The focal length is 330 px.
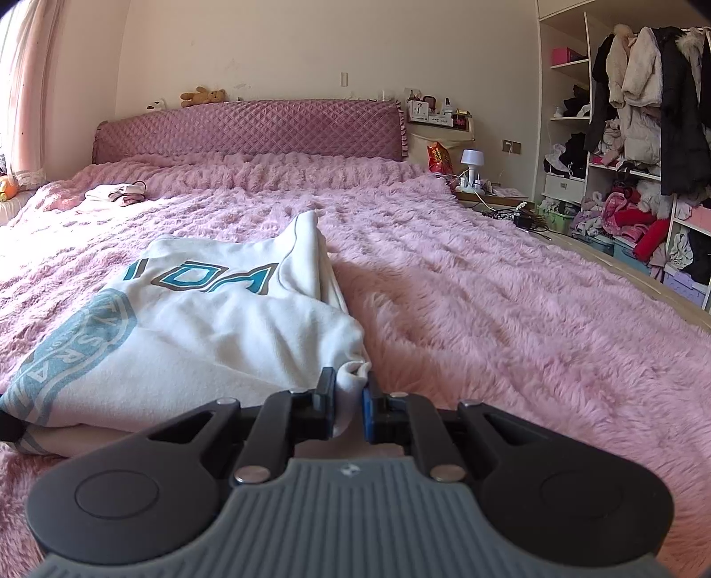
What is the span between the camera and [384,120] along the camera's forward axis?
1793 mm

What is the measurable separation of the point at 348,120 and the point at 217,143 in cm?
78.7

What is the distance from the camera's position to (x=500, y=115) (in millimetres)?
2036

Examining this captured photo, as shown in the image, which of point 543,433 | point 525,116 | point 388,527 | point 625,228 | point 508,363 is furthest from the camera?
point 525,116

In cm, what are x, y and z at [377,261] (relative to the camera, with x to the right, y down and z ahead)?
(3.3, -4.8, 41.9)

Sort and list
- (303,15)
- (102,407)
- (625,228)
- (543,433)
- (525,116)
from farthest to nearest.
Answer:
(525,116), (303,15), (625,228), (102,407), (543,433)

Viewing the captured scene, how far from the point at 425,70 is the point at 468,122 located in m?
0.49

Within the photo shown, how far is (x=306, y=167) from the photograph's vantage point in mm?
1569

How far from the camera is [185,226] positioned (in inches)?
27.23

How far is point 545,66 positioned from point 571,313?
278.3 cm

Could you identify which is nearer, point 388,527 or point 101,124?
point 388,527

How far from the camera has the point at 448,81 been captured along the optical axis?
1918mm

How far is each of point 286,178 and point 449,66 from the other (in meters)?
1.52

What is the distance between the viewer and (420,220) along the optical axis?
0.73 metres

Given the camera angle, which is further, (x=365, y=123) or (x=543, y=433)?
(x=365, y=123)

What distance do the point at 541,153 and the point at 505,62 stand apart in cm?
78.4

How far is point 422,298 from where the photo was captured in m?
0.32

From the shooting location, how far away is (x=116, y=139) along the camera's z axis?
160.7 centimetres

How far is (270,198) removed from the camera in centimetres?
116.8

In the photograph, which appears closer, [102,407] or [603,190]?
[102,407]

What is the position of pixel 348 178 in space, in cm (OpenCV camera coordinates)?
(-1.2, -55.5, 146.3)

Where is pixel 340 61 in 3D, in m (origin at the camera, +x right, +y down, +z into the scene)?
(-0.069, -1.595, 1.829)

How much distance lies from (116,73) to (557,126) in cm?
344.0
